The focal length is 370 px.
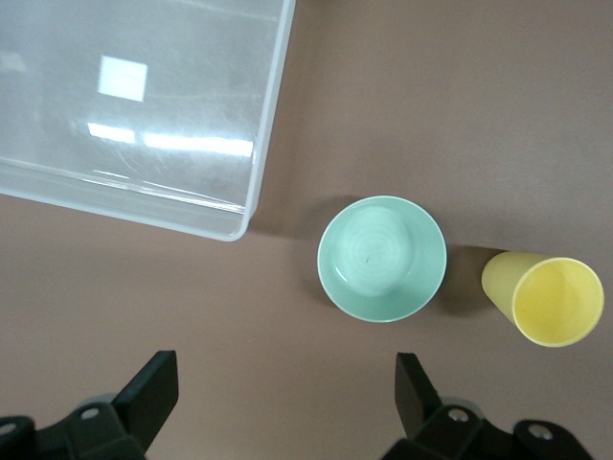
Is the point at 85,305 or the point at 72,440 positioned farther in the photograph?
the point at 85,305

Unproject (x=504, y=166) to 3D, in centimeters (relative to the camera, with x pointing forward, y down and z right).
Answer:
(36.8, -6.8, 19.4)

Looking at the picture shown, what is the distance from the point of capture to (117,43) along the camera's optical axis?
35.6cm

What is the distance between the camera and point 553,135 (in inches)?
14.30

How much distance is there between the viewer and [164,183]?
0.38m

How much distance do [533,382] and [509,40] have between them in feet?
1.16

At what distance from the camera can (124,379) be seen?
1.326 feet

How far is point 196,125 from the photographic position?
1.201 ft

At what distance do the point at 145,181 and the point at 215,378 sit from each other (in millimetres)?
221

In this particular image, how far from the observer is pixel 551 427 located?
0.311 feet

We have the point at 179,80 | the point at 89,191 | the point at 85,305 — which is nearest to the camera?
the point at 89,191

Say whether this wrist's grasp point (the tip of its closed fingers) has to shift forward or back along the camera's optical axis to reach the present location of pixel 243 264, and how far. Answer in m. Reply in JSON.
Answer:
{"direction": "forward", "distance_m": 0.221}

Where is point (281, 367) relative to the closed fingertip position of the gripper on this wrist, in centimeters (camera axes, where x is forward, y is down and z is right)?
(23.6, 8.2, -2.0)

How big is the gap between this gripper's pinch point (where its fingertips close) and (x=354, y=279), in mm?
227

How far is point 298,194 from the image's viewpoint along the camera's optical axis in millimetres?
376

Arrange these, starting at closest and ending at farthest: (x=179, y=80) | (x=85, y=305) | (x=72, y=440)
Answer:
(x=72, y=440) < (x=179, y=80) < (x=85, y=305)

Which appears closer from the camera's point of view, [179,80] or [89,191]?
[89,191]

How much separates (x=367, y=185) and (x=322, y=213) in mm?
53

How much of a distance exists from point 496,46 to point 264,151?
0.823ft

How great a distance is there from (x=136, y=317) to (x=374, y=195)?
11.10 inches

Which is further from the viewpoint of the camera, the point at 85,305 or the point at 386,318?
the point at 85,305

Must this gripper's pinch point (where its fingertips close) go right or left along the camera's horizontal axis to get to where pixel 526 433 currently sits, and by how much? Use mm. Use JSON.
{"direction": "right", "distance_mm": 66}

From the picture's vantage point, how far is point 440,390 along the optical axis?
40.2 centimetres

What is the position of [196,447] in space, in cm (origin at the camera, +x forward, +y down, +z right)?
(41.4, 24.0, -12.7)

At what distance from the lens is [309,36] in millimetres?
354

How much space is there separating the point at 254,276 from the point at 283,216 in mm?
70

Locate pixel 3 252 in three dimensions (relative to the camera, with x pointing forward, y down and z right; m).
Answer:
(0.386, 0.019, -0.321)
